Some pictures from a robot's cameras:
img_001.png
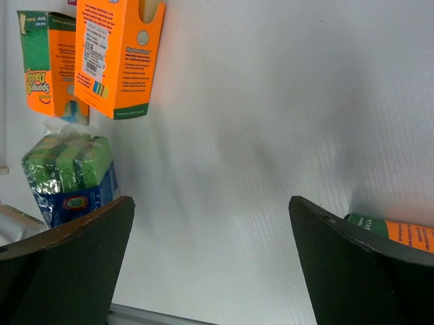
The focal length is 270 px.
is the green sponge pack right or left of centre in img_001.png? left
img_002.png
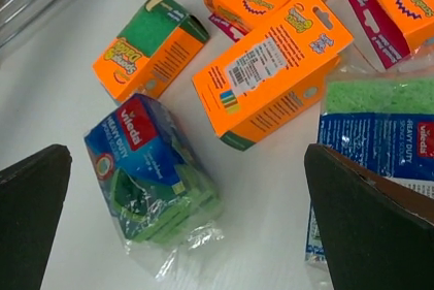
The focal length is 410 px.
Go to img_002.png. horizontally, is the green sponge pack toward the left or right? right
